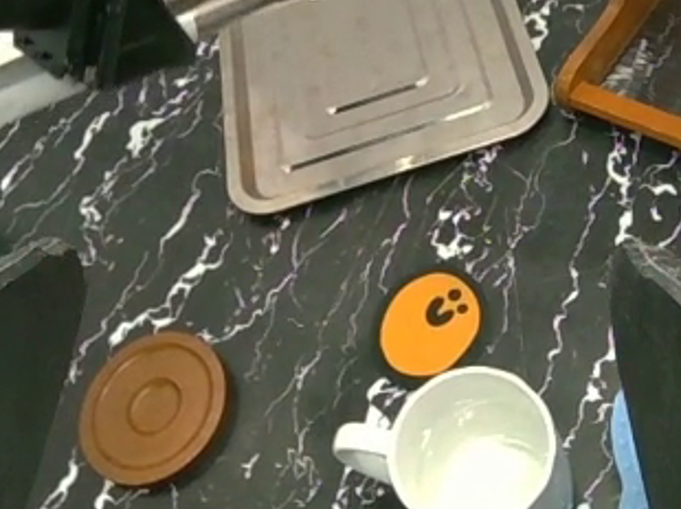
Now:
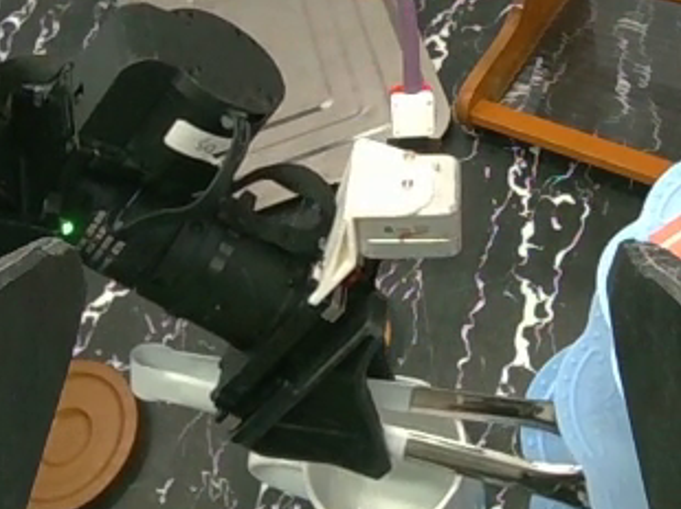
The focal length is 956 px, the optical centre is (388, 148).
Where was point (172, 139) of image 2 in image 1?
moved
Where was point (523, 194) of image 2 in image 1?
[622, 182]
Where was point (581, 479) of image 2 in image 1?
hidden
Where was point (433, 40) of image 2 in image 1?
[533, 18]
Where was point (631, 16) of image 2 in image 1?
out of view
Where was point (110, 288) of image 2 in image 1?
[203, 260]
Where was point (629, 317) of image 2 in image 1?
on the gripper
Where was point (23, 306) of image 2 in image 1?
on the gripper
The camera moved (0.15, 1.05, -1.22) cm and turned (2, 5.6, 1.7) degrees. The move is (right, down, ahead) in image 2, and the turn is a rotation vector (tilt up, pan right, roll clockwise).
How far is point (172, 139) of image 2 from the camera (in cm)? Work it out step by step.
Match in image 1: it moved, so can't triangulate
Depth by eye ≈ 35.3 cm
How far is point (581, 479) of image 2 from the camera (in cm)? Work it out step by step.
Match in image 1: hidden, so can't triangulate
Depth by eye ≈ 45.3 cm
